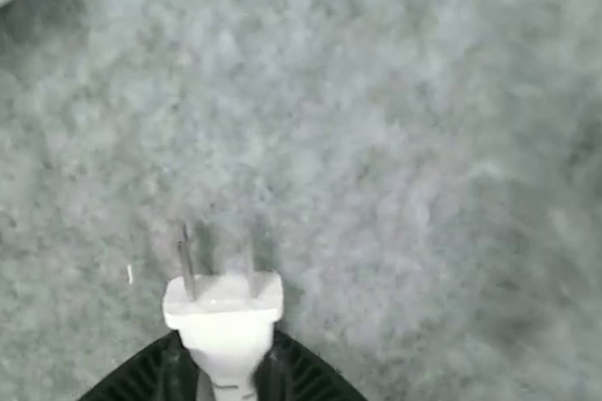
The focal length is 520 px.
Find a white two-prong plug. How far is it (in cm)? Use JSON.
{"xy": [220, 312], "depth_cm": 10.6}
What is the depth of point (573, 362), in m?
0.117
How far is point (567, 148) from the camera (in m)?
0.096
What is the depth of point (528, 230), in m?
0.103
